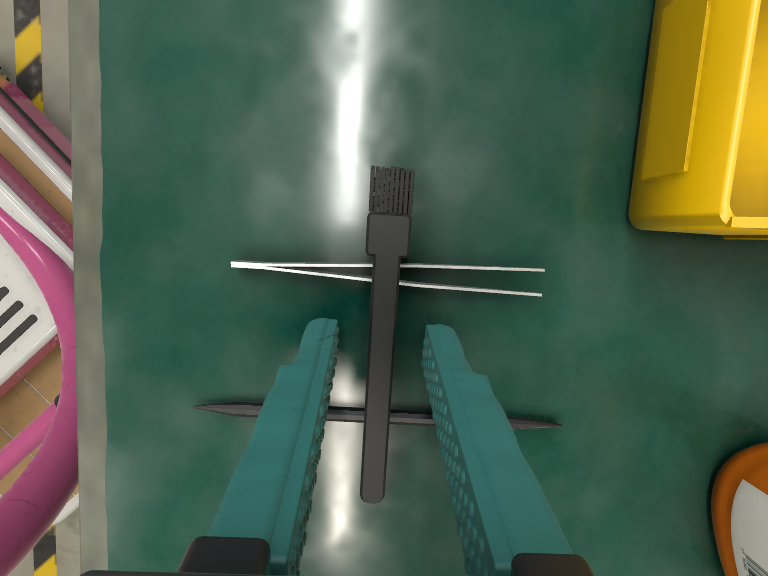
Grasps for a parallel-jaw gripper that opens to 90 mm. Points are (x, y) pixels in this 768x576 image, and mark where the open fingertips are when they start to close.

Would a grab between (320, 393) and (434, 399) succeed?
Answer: Yes

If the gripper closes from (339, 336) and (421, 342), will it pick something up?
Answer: Yes

